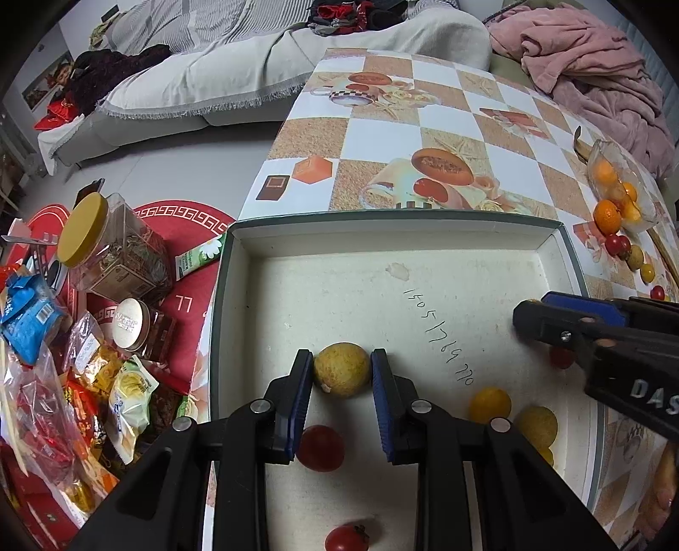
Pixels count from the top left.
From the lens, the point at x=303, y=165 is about 18.4 cm away.
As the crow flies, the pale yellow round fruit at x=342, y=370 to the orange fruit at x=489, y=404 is 7.6 cm.
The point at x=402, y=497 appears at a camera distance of 10.2 cm.
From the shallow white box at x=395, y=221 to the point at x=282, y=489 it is 15.4 cm.
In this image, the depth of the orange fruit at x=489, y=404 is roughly 10.5 cm.
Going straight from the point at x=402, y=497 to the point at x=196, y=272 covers 39.3 cm.
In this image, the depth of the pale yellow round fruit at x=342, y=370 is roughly 10.5 cm.
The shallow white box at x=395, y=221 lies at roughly 13.0 cm from the camera.
